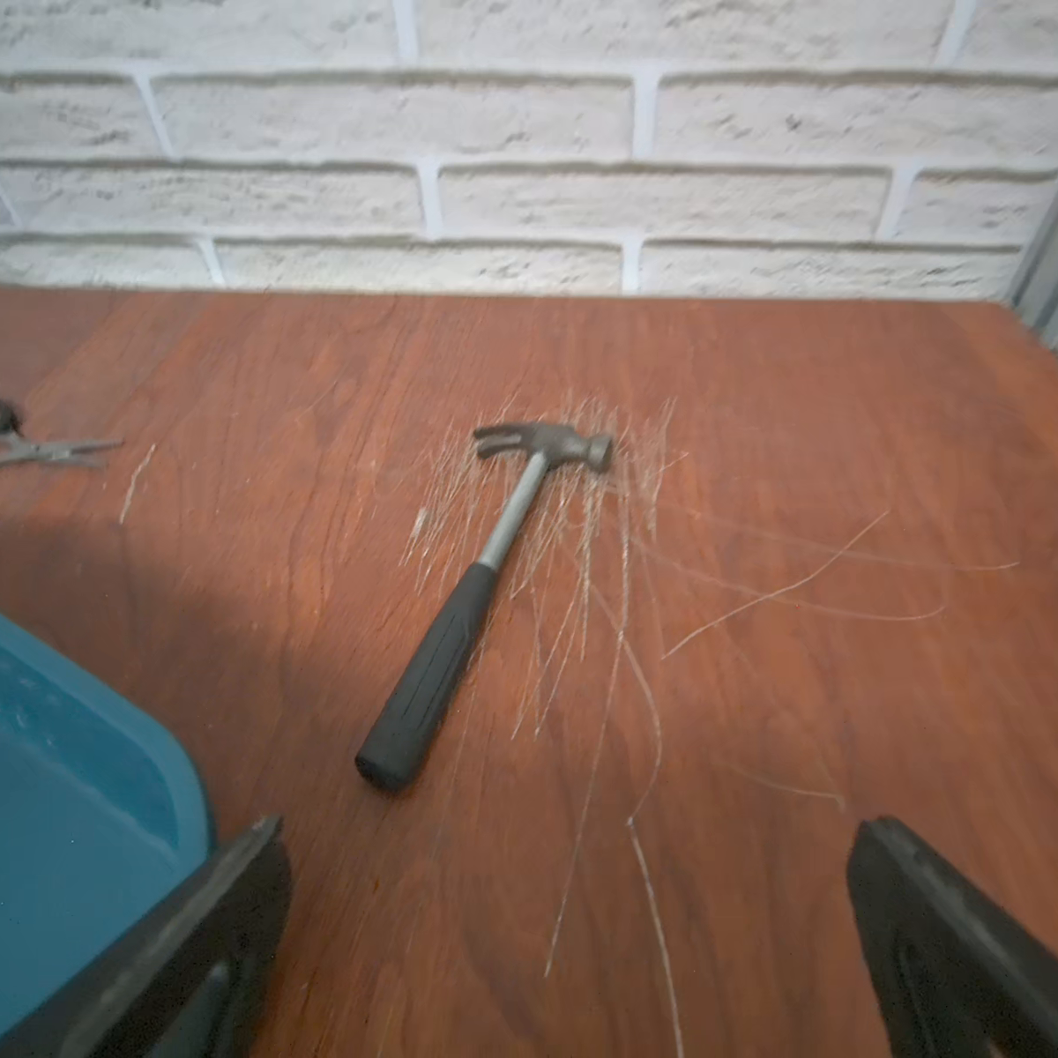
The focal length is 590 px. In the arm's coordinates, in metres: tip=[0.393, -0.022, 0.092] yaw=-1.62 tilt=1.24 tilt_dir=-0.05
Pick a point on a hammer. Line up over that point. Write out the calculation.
Hammer: pixel (405, 729)
Going straight down, the gripper lands at: (586, 969)
Error right in the image ≈ -0.056 m
Error up in the image ≈ 0.056 m
Image right, in the arm's axes = (cos(yaw), sin(yaw)) = (cos(-1.62), sin(-1.62)) = (-0.049, -0.999)
Image up, in the arm's axes = (-sin(yaw), cos(yaw)) = (0.999, -0.049)
Move = error right · image right + error up · image up = -0.056 · (-0.049, -0.999) + 0.056 · (0.999, -0.049) = (0.059, 0.053) m
New position = tip + move = (0.393, -0.022) + (0.059, 0.053) = (0.452, 0.031) m
Length of the move = √(0.059² + 0.053²) = 0.079 m
Lined up to begin with (within 0.02 m)? 0.079 ≥ 0.02, so no
